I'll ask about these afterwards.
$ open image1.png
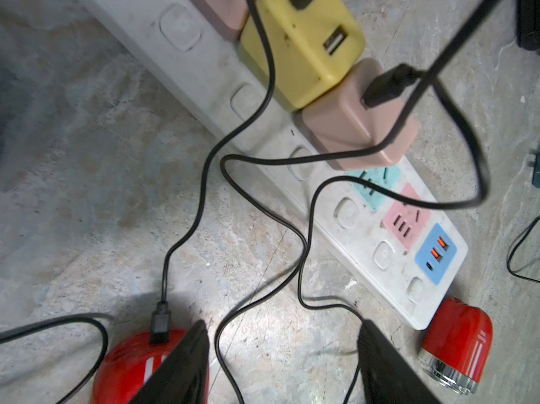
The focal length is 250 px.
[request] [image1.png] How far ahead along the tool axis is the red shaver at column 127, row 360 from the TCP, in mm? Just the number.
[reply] 7
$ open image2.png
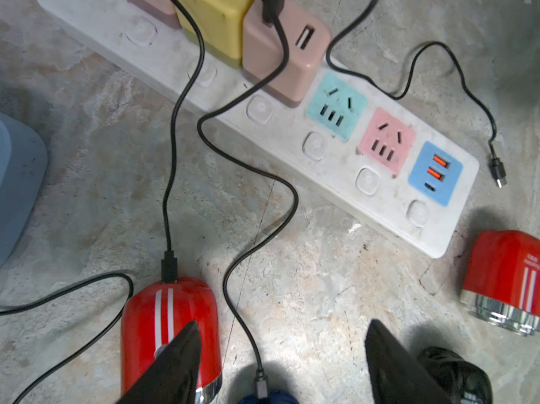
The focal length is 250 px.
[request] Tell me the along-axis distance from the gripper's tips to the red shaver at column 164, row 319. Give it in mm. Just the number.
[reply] 30
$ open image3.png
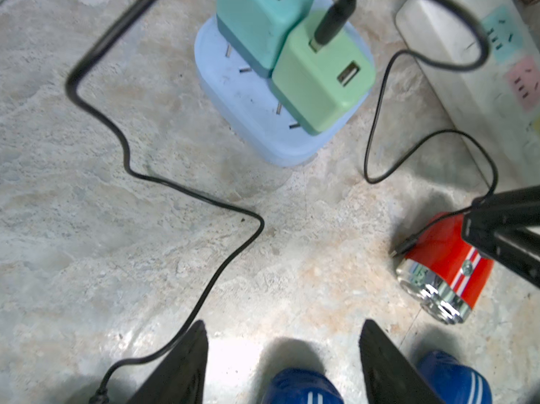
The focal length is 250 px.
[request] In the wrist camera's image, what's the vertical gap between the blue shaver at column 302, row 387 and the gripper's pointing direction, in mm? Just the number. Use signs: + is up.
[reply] -86
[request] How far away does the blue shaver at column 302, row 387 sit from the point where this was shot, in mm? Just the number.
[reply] 155
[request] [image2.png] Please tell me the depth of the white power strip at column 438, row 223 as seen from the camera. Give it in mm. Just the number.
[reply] 170
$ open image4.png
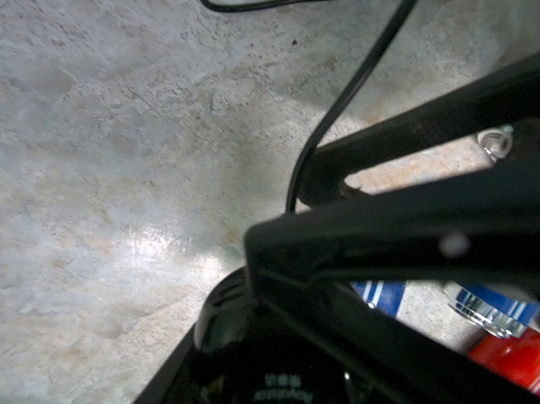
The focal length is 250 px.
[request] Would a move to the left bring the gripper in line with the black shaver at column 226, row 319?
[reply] yes
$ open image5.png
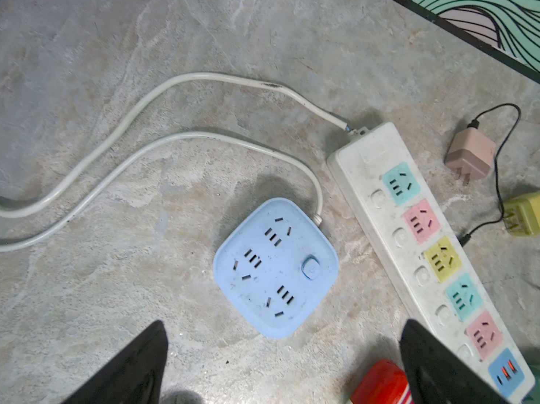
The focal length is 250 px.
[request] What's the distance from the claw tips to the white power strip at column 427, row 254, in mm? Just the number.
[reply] 215
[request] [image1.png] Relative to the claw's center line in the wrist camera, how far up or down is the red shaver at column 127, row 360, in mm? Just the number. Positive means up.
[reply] -33
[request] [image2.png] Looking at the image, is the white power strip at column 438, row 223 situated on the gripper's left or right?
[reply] right
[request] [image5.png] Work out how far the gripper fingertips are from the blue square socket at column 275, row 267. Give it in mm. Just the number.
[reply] 123
